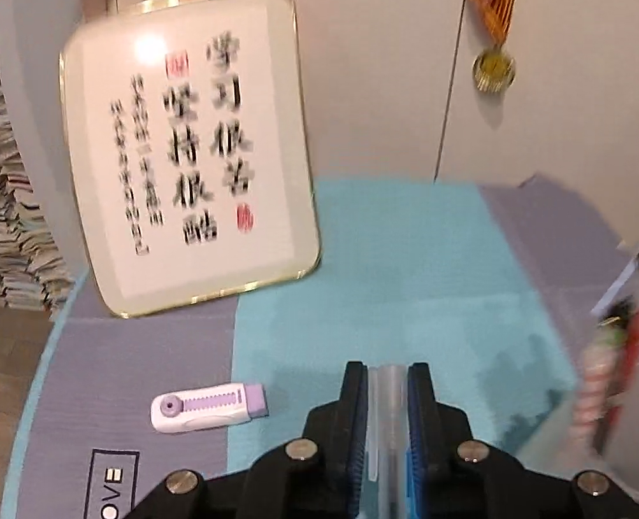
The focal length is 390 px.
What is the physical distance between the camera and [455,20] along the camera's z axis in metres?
0.450

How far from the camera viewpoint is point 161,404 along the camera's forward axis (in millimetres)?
222

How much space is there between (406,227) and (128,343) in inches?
10.67

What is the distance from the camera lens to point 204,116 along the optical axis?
27.0 cm

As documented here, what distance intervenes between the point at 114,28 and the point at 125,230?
6.23 inches

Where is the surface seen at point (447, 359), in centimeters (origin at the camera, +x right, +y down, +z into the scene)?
(8.9, 7.1, 25.8)

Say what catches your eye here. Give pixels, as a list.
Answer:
- clear pen [390,402]

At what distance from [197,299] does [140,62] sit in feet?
0.625

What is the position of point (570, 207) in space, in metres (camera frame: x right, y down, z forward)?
(0.299, -0.067, 0.399)

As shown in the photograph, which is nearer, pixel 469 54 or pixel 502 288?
pixel 502 288

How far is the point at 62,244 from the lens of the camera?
69.2cm

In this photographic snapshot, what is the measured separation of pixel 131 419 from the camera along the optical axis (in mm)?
230

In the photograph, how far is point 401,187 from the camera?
16.86 inches

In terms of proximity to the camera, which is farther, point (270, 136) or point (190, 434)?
point (270, 136)

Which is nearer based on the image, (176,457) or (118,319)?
(176,457)

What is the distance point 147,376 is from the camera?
0.840 feet

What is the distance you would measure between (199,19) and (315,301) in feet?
0.786

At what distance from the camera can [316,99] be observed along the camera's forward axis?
0.550m
